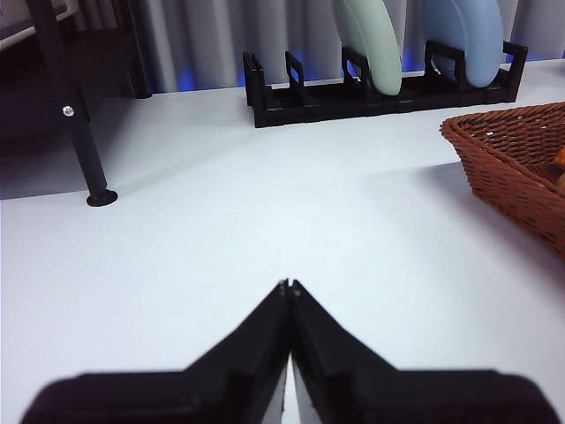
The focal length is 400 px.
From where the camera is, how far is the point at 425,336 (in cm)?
24.9

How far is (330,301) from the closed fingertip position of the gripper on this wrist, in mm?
150

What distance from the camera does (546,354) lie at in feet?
0.769

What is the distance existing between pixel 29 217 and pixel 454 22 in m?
0.575

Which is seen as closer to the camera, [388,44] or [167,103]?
[388,44]

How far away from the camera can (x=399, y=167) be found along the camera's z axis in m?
0.440

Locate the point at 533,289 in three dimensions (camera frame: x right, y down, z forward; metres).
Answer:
(0.169, 0.053, 0.279)

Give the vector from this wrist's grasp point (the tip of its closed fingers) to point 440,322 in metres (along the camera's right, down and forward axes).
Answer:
(0.097, 0.044, 0.125)

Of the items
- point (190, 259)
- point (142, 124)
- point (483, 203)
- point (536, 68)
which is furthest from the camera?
point (536, 68)

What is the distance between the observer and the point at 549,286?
0.281 metres

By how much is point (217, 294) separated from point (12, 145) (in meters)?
0.419

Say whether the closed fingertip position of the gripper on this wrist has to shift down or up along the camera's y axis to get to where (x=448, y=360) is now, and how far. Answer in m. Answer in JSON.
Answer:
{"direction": "down", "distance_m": 0.059}

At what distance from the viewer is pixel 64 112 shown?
13.02 inches

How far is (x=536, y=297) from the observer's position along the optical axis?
27.2 centimetres

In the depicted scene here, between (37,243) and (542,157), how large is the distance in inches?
18.84

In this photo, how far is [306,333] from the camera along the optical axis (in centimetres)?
9.2

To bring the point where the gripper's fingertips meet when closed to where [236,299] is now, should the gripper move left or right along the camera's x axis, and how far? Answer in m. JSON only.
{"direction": "left", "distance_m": 0.037}

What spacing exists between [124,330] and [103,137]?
14.17 inches

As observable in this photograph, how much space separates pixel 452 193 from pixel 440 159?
77 millimetres

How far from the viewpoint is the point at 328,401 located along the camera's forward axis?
0.070m

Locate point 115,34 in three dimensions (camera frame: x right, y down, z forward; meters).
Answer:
(-0.258, -0.264, 0.598)

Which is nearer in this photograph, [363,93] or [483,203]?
[483,203]

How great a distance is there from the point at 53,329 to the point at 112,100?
51.3 centimetres

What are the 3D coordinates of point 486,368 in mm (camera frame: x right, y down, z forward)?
(112, 88, 228)

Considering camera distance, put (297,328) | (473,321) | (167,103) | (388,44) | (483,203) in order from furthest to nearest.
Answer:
1. (167,103)
2. (388,44)
3. (483,203)
4. (473,321)
5. (297,328)

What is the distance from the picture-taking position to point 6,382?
0.757ft

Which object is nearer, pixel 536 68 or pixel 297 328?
pixel 297 328
